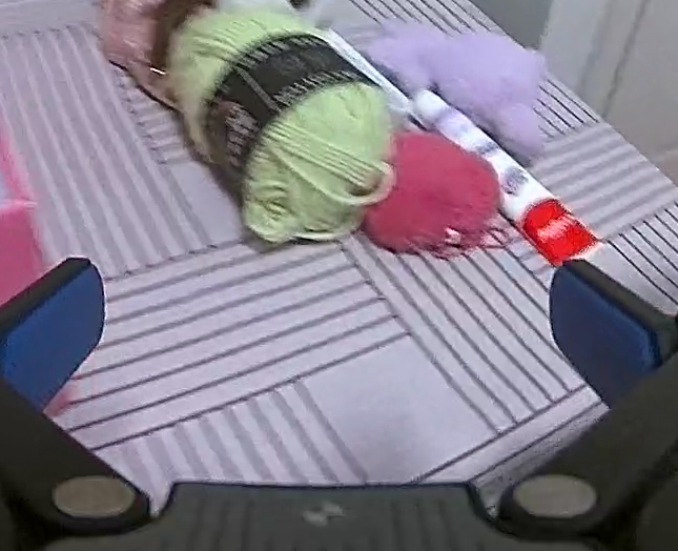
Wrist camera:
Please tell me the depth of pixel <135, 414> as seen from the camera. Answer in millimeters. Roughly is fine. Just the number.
285
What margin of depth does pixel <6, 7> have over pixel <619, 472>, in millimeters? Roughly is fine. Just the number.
373
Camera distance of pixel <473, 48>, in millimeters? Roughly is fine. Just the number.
427
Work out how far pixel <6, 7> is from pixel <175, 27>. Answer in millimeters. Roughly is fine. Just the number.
148
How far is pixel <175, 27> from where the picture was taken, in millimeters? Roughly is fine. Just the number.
377
